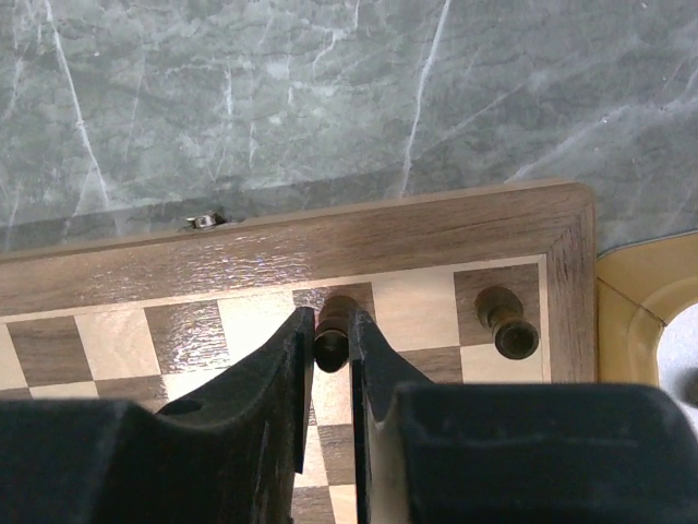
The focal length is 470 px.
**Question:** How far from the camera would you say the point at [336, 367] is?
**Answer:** 0.151 m

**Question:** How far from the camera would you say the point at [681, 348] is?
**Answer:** 0.202 m

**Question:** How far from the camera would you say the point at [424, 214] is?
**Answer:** 0.172 m

